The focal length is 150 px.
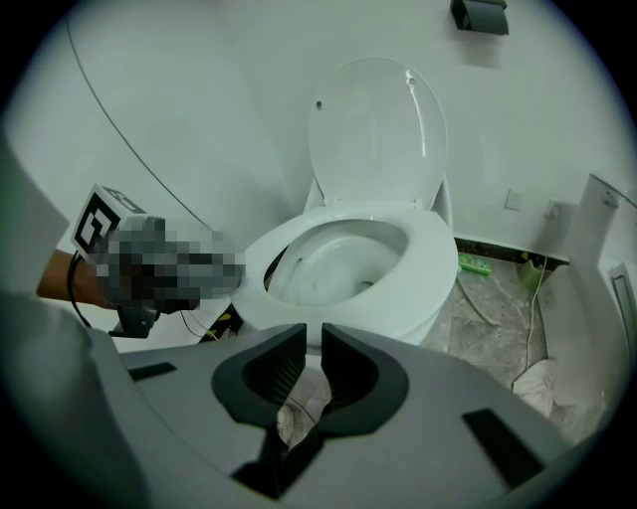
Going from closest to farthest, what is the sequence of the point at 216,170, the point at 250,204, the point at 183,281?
1. the point at 183,281
2. the point at 216,170
3. the point at 250,204

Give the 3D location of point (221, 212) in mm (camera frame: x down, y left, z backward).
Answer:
(-201, 489, -677)

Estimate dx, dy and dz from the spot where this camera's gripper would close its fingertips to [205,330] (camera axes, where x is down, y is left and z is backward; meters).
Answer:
(0.351, 0.566, -0.506)

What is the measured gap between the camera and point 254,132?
2.276 ft

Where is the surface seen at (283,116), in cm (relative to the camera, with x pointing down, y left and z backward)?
(-72.5, 18.5, -63.6)

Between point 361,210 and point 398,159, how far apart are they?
0.530 feet

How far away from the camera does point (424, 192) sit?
31.0 cm

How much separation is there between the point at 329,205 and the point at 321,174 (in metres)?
0.10

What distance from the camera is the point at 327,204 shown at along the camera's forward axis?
0.48 meters

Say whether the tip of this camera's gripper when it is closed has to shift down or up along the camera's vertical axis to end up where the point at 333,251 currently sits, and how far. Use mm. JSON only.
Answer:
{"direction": "up", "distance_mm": 55}

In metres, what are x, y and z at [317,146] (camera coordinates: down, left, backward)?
(-0.315, 0.002, -0.397)

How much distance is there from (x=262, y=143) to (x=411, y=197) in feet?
2.85

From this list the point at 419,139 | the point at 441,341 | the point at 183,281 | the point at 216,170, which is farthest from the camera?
the point at 216,170

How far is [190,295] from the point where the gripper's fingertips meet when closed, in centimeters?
11.3

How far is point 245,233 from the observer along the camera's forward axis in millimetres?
808

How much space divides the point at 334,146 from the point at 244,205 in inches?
23.76

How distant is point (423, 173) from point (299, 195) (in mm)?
806

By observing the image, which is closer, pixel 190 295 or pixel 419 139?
pixel 190 295

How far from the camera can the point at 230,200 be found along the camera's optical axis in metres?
0.70

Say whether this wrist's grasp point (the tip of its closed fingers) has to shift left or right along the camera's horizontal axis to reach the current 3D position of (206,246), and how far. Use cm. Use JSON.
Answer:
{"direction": "left", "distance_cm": 53.5}

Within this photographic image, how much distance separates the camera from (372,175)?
0.37m

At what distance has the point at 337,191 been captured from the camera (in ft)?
1.47

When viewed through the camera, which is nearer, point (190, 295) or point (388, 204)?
point (190, 295)

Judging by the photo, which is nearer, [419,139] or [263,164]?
[419,139]

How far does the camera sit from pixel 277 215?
3.170 feet

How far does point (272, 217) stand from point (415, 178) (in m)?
0.83

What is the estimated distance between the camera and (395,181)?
0.35 metres
